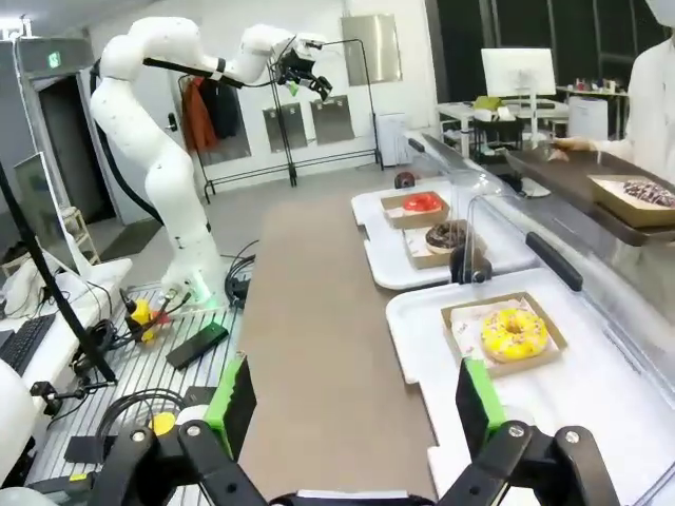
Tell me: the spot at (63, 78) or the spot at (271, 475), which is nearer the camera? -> spot at (271, 475)
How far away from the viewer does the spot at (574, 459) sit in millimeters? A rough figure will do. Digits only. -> 73
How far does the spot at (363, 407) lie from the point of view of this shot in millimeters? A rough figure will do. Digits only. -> 457
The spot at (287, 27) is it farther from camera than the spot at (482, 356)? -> yep
